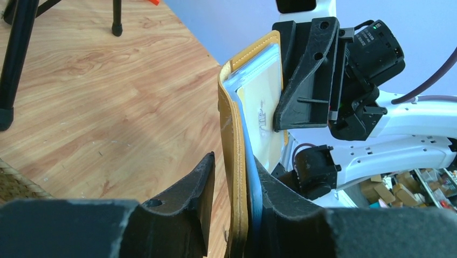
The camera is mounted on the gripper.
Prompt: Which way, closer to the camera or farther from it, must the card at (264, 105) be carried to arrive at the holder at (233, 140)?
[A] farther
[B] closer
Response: B

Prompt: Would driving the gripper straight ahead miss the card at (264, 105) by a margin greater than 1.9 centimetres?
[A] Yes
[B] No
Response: A

